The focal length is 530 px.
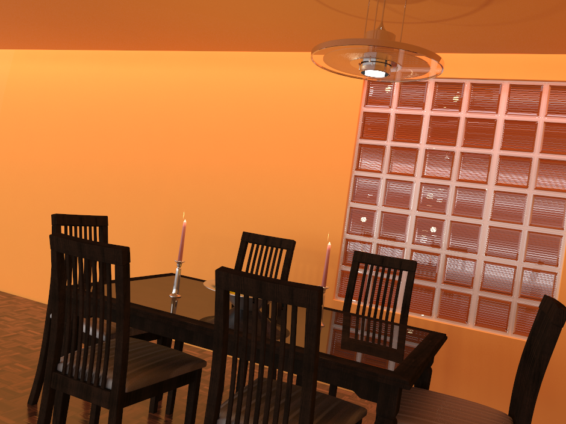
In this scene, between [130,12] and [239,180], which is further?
[239,180]

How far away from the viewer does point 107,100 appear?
3673mm

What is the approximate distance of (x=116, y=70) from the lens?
365 cm

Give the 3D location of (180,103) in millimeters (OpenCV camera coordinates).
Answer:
(-654, -699, 3417)

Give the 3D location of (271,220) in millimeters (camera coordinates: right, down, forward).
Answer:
(-69, 49, 3124)

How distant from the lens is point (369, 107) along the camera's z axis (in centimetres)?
291

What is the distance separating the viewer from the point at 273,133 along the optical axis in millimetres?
3135

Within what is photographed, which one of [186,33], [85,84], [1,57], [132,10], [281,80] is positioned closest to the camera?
[132,10]

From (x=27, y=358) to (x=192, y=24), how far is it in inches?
73.4

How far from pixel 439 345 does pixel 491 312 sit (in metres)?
0.95

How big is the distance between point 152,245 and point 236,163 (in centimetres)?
81

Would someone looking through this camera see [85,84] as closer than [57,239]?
No

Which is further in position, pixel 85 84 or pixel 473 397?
pixel 85 84

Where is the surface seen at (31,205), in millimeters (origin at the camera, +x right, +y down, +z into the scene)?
(-1859, -45, 3942)

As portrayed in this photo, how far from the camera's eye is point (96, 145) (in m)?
3.70

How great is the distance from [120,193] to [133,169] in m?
0.19

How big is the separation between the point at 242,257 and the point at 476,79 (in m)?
1.48

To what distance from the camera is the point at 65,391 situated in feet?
5.24

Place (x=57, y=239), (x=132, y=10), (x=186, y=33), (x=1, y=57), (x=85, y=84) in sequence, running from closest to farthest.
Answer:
(x=57, y=239), (x=132, y=10), (x=186, y=33), (x=85, y=84), (x=1, y=57)

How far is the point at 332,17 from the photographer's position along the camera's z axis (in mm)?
2071

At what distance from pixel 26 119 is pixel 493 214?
333 cm

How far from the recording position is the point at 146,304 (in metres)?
1.80

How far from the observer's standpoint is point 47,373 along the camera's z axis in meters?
1.63
